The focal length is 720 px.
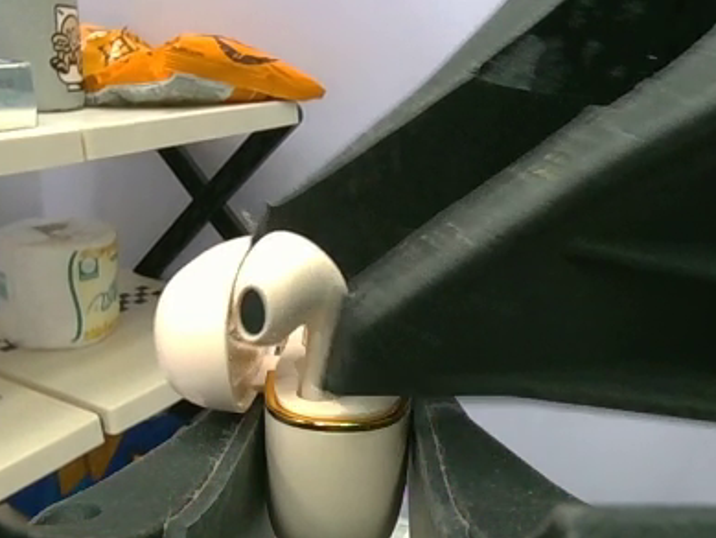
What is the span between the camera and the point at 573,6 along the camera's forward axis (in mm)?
120

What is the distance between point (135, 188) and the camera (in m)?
0.791

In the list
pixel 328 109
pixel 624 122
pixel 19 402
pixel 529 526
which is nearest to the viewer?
pixel 529 526

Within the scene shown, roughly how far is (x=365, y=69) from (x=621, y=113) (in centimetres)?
62.0

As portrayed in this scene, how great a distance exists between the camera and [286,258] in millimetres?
100

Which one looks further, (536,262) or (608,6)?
(608,6)

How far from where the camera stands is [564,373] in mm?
104

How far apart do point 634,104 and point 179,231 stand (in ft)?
2.325

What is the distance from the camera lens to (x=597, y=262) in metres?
0.098

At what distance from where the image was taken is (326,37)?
69.4cm

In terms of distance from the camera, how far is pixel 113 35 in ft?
2.124

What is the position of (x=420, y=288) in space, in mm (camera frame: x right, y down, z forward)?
(8, 2, 90)

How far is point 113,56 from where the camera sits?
0.634m

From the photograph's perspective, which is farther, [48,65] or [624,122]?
[48,65]

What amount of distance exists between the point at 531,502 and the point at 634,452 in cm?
71.6

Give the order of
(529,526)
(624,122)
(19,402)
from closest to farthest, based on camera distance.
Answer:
(529,526)
(624,122)
(19,402)

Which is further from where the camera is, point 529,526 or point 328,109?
point 328,109

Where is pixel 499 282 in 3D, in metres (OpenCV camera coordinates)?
(0.018, 0.002, 0.093)

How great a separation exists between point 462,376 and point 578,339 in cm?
1.9

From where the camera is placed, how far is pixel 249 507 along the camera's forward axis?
4.19 inches

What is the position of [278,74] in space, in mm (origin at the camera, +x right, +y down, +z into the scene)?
(-66, -162, 608)

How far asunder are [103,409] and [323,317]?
1.530 ft
